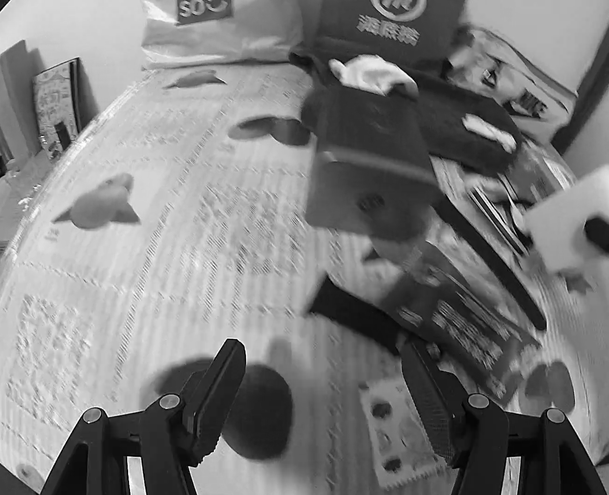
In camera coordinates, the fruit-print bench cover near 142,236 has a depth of 176 millimeters.
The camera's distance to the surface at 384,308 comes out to 162 millimeters.
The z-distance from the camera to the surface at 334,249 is 192 millimeters.
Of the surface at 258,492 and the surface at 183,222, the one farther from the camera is the surface at 183,222.
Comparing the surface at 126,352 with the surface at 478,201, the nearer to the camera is the surface at 126,352.
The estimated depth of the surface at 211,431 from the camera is 69 millimeters.
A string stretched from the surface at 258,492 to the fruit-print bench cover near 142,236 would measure 172 millimeters.
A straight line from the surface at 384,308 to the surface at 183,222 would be 144 millimeters long.
